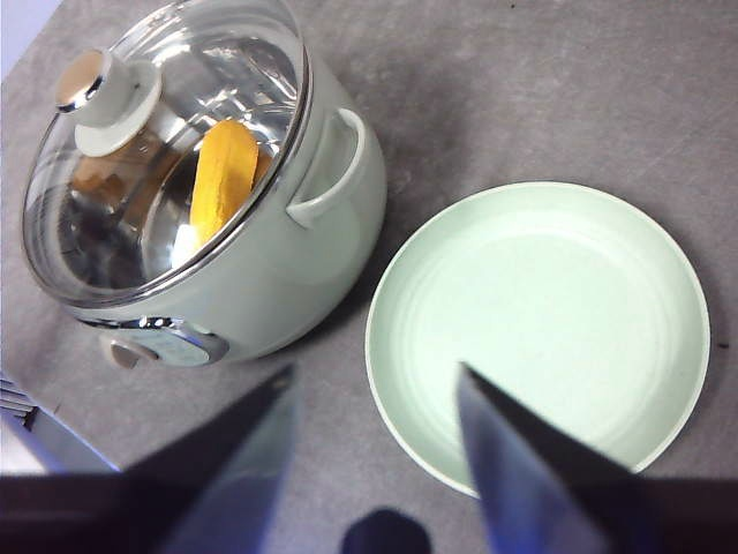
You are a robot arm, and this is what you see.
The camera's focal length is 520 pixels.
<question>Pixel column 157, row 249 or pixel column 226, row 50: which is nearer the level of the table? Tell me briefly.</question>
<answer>Of pixel column 157, row 249 and pixel column 226, row 50, pixel column 157, row 249 is lower.</answer>
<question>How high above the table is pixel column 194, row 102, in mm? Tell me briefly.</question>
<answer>Pixel column 194, row 102 is 82mm above the table.</answer>
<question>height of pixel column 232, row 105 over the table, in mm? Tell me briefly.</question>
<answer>Relative to the table, the height of pixel column 232, row 105 is 67mm.</answer>
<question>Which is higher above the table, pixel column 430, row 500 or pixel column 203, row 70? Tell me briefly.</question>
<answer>The one that's higher is pixel column 203, row 70.</answer>
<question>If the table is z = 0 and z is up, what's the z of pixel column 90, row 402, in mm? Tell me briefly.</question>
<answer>Relative to the table, the height of pixel column 90, row 402 is 0mm.</answer>
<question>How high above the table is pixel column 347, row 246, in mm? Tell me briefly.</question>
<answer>Relative to the table, the height of pixel column 347, row 246 is 57mm.</answer>
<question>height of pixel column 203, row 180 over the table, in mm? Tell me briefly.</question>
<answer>Relative to the table, the height of pixel column 203, row 180 is 88mm.</answer>
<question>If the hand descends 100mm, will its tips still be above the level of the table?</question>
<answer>Yes</answer>
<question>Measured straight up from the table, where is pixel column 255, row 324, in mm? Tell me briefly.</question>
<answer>Measured up from the table, pixel column 255, row 324 is at 68mm.</answer>
